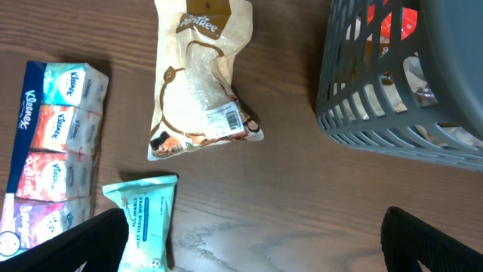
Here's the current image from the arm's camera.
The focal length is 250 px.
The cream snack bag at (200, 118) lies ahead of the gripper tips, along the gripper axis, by 22 centimetres.
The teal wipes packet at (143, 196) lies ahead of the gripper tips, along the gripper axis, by 16 centimetres.
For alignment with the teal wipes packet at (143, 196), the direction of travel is left.
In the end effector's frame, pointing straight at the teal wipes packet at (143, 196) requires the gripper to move down.
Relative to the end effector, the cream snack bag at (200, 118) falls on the left.
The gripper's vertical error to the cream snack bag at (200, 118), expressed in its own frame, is 5 centimetres down.
